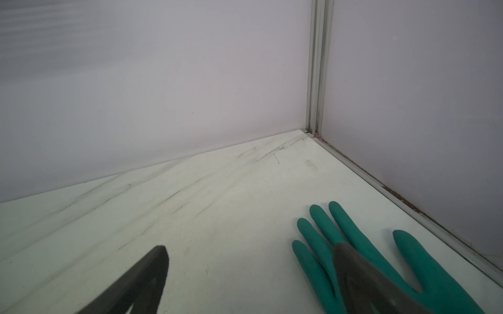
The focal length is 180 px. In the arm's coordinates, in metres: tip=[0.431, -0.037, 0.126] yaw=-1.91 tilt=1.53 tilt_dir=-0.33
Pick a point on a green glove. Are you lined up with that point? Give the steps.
Green glove: at (444, 298)
Where the gripper would land if lowered straight down: below the image
Error right in the image ≈ 0.149 m
Error up in the image ≈ 0.014 m
Image right, in the arm's axes = (cos(yaw), sin(yaw)) = (cos(-1.91), sin(-1.91)) = (-0.333, -0.943)
Image up, in the arm's axes = (-sin(yaw), cos(yaw)) = (0.943, -0.333)
Move = error right * image right + error up * image up = 0.149 * (-0.333, -0.943) + 0.014 * (0.943, -0.333) = (-0.036, -0.145) m
Target = tip + move = (0.431, -0.037) + (-0.036, -0.145) = (0.395, -0.182) m
Length of the move = sqrt((-0.036)^2 + (-0.145)^2) = 0.149 m
Lined up (within 0.02 m)? 0.149 >= 0.02, so no
